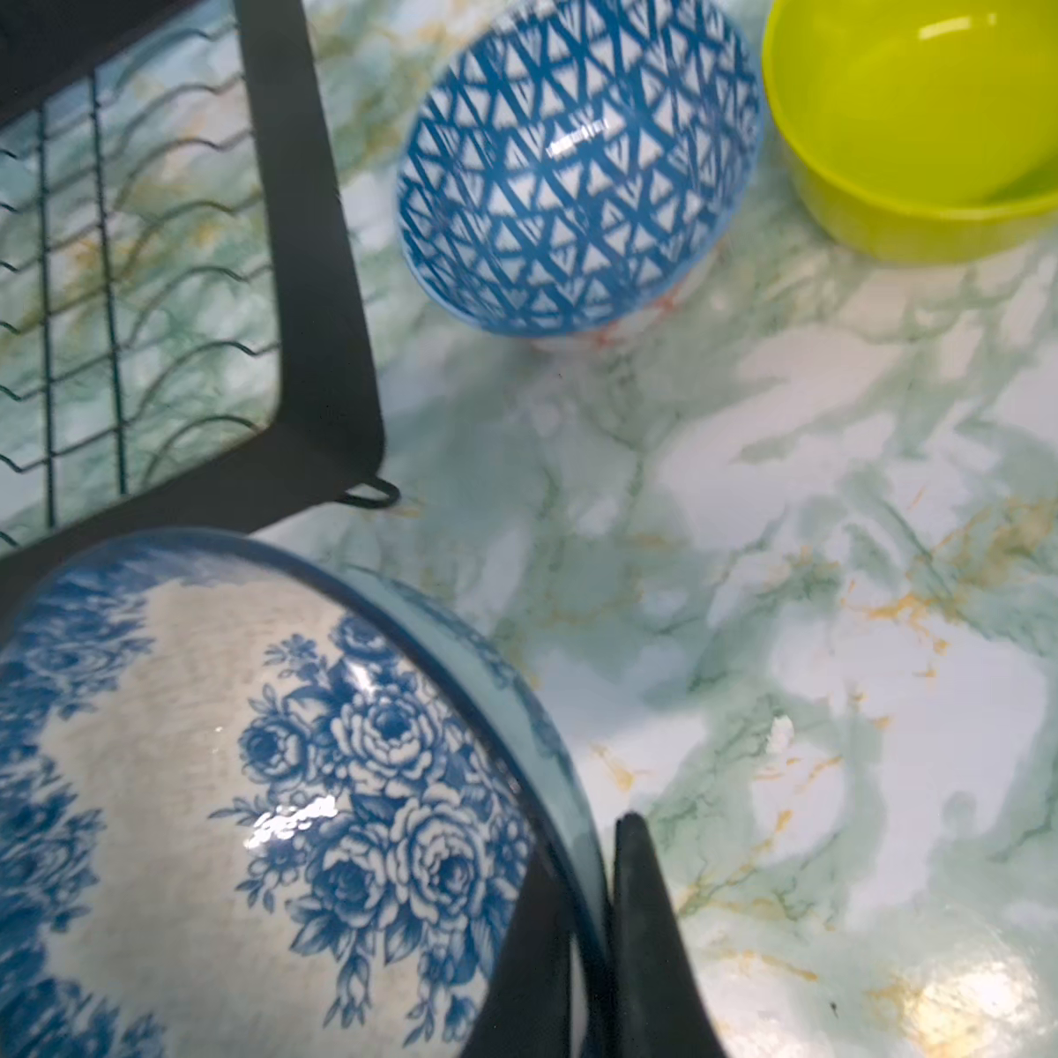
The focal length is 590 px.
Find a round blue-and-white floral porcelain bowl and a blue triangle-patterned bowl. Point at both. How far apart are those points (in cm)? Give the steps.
Round blue-and-white floral porcelain bowl: at (269, 787), depth: about 12.6 cm
Blue triangle-patterned bowl: at (580, 160), depth: about 21.7 cm
Offset across the image: about 19.0 cm
Depth offset = 21.7 - 12.6 = 9.1 cm
Straight-line distance = sqrt(offset across the image^2 + depth offset^2) = sqrt(19.0^2 + 9.1^2) = 21.1 cm
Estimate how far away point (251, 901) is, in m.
0.124
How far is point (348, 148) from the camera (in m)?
0.268
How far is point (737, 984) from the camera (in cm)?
16.4
